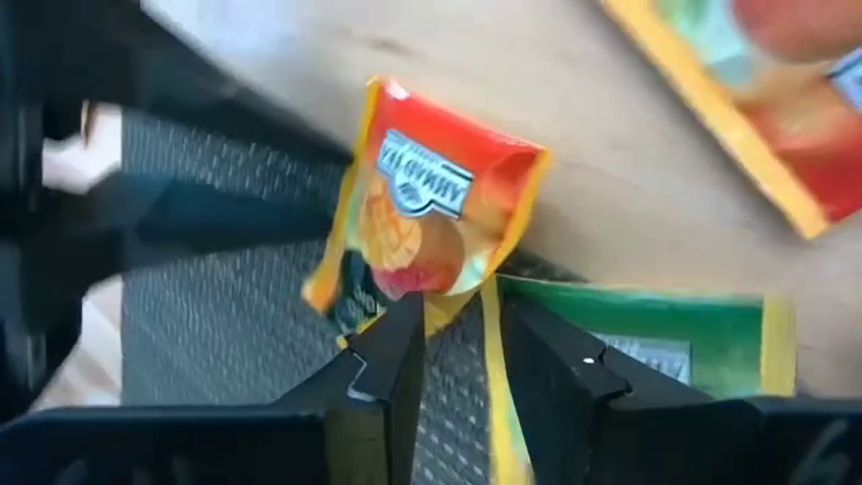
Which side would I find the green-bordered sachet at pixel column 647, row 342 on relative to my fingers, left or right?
Easy: right.
